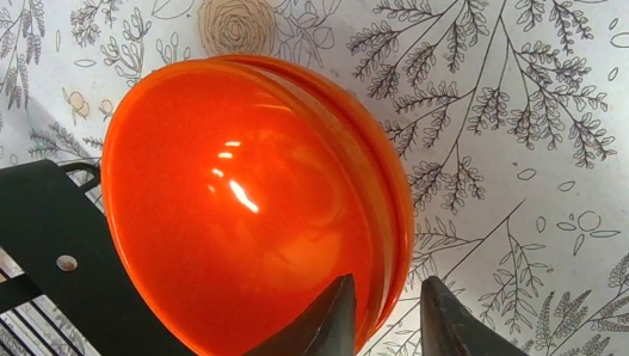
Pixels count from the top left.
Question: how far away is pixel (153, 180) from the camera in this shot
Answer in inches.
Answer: 7.6 inches

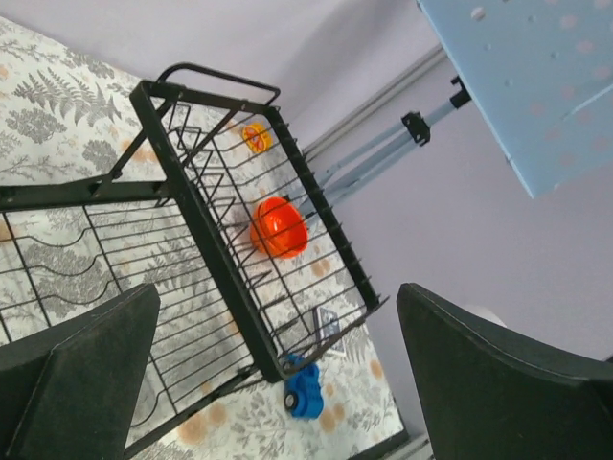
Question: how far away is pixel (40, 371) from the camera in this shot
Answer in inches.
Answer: 2.9 inches

